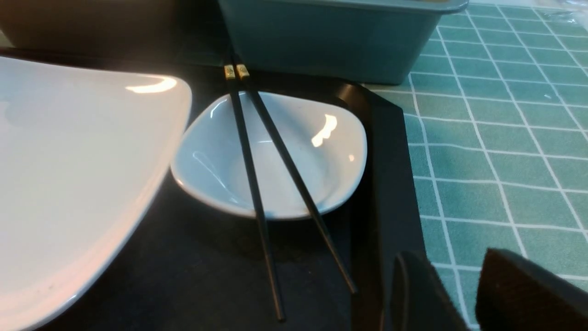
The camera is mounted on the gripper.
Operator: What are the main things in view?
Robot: White dishes, black sticks, a teal container, tiles
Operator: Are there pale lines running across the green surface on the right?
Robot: Yes, pale lines form a grid across it.
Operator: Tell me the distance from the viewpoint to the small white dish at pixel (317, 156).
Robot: Approx. 31.2 cm
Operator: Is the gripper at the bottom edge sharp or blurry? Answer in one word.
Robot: Blurry
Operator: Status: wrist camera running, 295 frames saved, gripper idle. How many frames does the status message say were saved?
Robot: 295 frames
